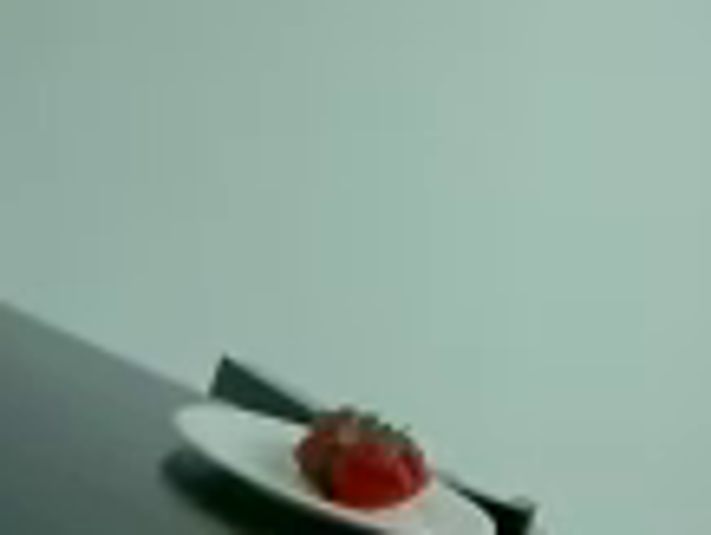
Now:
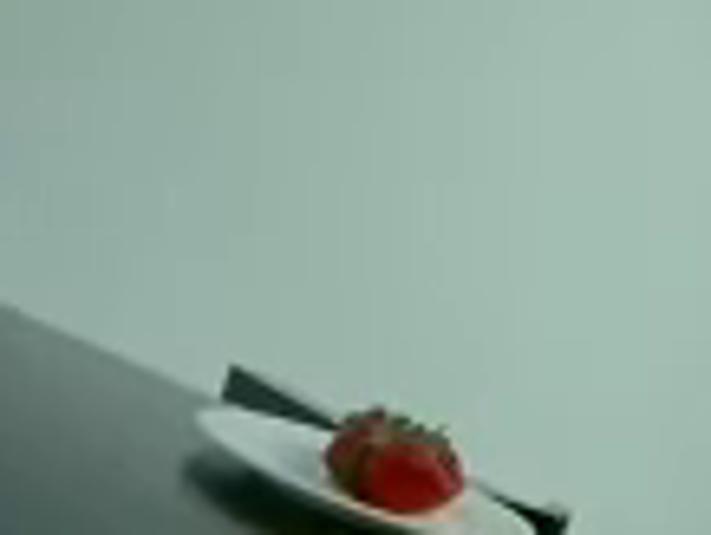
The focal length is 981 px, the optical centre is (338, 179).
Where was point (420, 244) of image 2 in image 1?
[414, 234]
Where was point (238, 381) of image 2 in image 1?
[227, 374]
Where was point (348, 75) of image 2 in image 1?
[341, 68]
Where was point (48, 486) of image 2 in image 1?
[32, 488]
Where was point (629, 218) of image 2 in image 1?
[623, 206]
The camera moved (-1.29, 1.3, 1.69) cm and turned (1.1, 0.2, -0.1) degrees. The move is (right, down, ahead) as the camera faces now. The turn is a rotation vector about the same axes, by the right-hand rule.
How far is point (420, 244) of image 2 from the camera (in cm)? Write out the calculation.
In image 1: (414, 234)
Lens distortion: small
Corrected for the turn = (414, 234) rotated by (-1.1, -0.2, 0.1) degrees = (411, 253)
Disparity in x = 411 - 420 = -9 px, too small to triangulate
Depth by eye ≈ 131.2 cm
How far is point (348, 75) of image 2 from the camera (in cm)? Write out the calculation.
In image 1: (341, 68)
Lens distortion: small
Corrected for the turn = (341, 68) rotated by (-1.1, -0.2, 0.1) degrees = (338, 87)
Disparity in y = 87 - 75 = 12 px
Pixels from centre = 87 - 179 = -92 px
Depth = (focal length * move down - pixels from centre * move ahead) / disparity = (981 * 1.3 - (-92) * 1.69) / 12 = (1275.3 - (-155.48)) / 12 = 1430.78 / 12 = 119.2 cm
